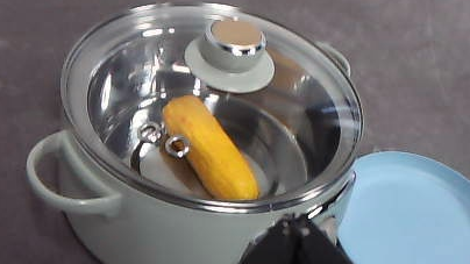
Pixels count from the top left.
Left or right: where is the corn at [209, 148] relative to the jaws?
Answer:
Left
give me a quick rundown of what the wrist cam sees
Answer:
A pale pot with a clear glass lid sits on a dark grayish surface, and a long yellow item is visible through the lid. A light blue round plate is to the right of the pot. Part of a dark gripper shows at the bottom edge.
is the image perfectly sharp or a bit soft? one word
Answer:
Soft
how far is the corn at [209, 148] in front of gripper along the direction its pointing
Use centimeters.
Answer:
29.6 cm
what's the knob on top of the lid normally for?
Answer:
It's for gripping the lid to lift it off or put it back on.
